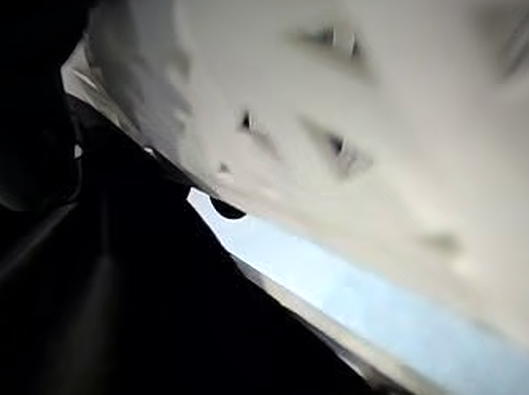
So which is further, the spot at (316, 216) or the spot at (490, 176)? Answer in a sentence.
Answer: Depth comparison of the spot at (316, 216) and the spot at (490, 176): the farther is the spot at (316, 216).
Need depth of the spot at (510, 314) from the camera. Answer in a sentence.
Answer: The distance from the camera to the spot at (510, 314) is 0.075 metres.
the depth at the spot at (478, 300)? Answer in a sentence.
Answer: Looking through the camera, the spot at (478, 300) is about 0.078 metres away.
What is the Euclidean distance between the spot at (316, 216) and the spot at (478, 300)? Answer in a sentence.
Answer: distance from the spot at (316, 216) to the spot at (478, 300) is roughly 0.028 metres
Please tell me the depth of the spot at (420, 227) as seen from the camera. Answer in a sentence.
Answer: Measured from the camera, the spot at (420, 227) is 0.076 metres away.
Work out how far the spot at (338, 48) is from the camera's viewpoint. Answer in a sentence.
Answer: The camera is separated from the spot at (338, 48) by 0.062 metres.
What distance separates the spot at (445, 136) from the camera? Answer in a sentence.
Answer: The depth of the spot at (445, 136) is 0.061 metres.
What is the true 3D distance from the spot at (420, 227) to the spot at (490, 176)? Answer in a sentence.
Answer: Taking depth into account, the spot at (420, 227) and the spot at (490, 176) are 0.017 metres apart.
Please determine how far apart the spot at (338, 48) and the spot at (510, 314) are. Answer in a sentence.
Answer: From the spot at (338, 48) to the spot at (510, 314) it is 0.046 metres.
